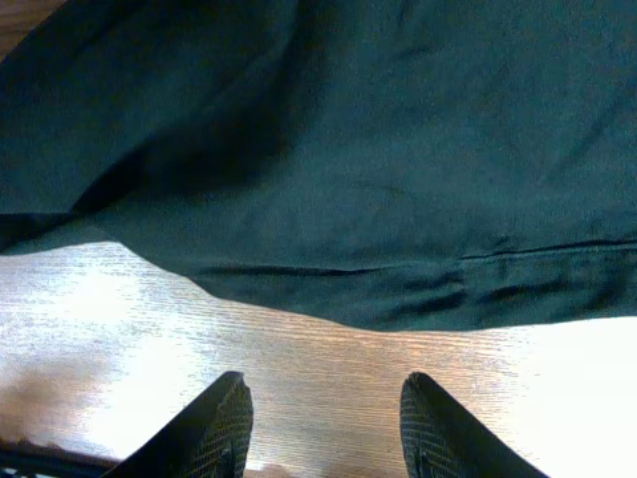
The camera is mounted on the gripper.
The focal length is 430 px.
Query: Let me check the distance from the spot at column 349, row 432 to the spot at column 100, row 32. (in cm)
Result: 27.4
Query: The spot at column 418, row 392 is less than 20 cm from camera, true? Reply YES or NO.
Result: YES.
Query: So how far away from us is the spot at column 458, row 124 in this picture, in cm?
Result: 18.5
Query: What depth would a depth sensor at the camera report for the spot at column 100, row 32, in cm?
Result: 20.6
